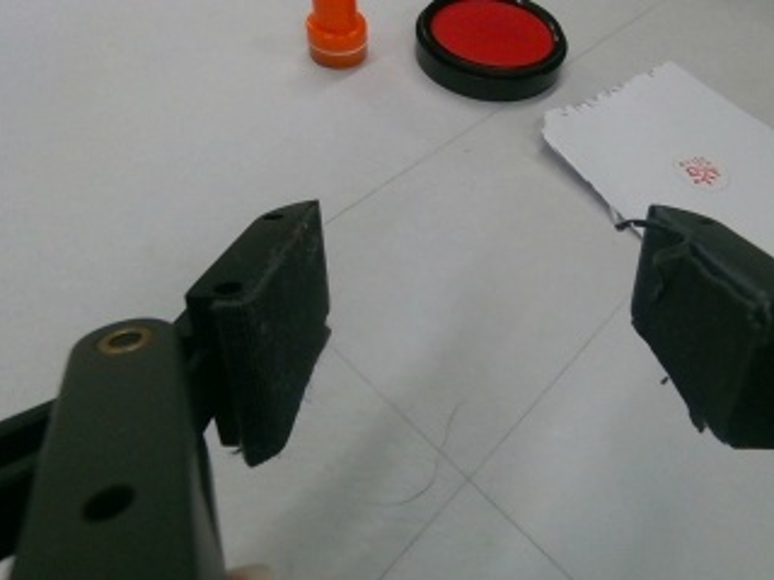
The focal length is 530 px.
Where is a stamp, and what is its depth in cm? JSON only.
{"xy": [337, 30], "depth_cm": 21.7}
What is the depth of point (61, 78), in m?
0.204
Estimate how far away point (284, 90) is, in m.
0.214
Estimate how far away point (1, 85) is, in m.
0.199
